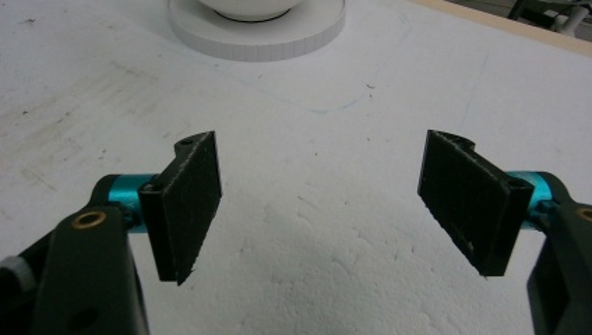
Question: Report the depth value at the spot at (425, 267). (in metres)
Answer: 0.149 metres.

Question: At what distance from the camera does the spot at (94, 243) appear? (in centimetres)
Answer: 6.0 centimetres.

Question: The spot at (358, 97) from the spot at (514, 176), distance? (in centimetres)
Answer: 15.5 centimetres.

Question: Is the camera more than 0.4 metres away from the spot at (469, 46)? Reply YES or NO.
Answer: NO.

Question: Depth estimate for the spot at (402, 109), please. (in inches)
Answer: 8.5 inches.

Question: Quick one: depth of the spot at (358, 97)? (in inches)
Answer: 8.8 inches.

